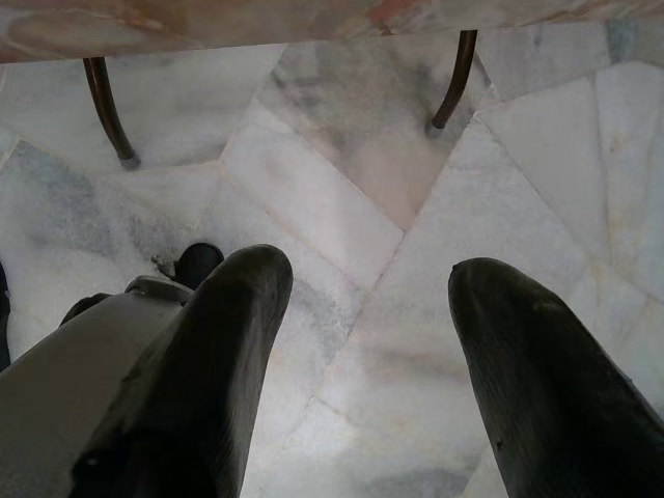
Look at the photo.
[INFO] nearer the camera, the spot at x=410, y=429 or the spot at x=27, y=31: The spot at x=27, y=31.
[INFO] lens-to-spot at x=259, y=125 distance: 61.2 cm.
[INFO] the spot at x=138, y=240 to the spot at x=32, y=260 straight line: 14.6 cm.
